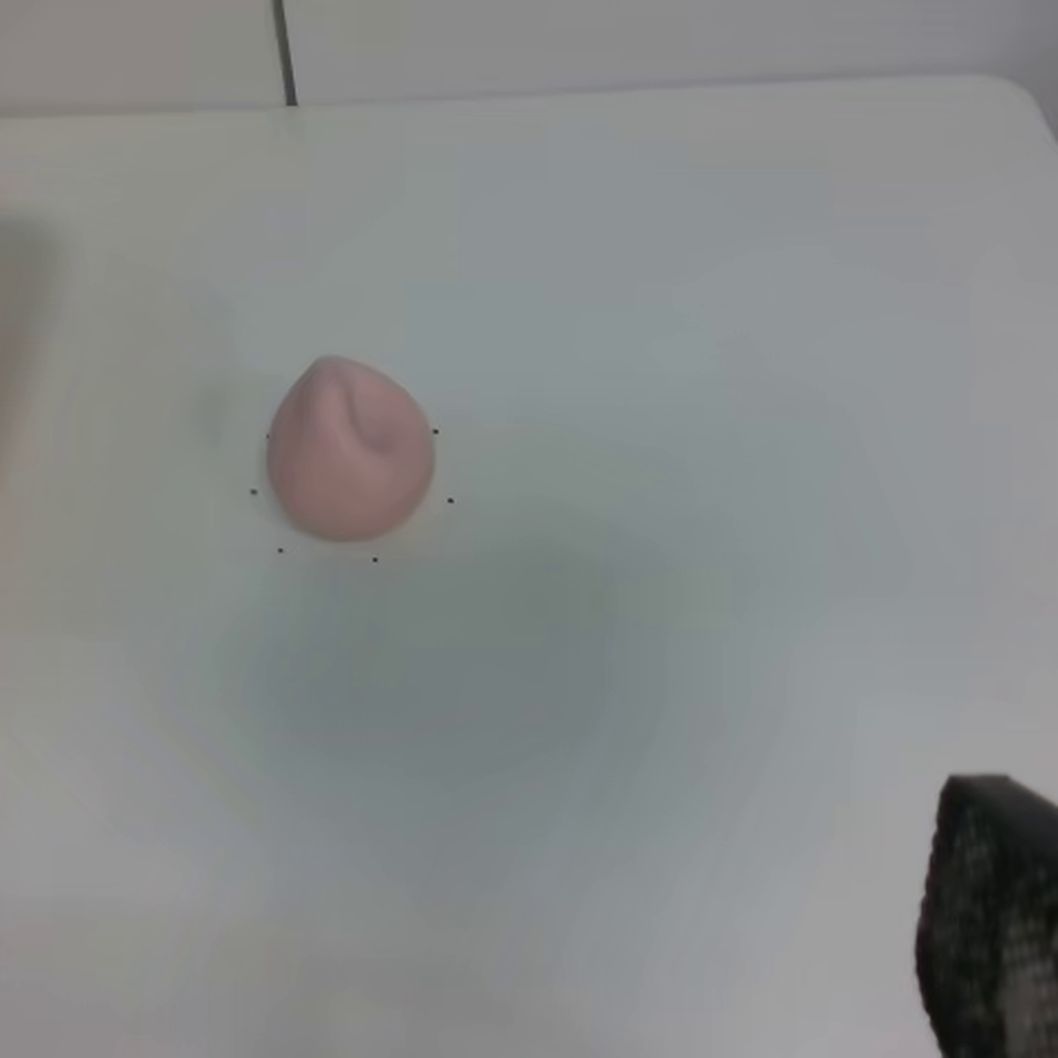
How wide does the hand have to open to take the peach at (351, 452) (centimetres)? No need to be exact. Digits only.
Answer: 6
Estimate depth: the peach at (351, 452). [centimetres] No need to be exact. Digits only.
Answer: 48
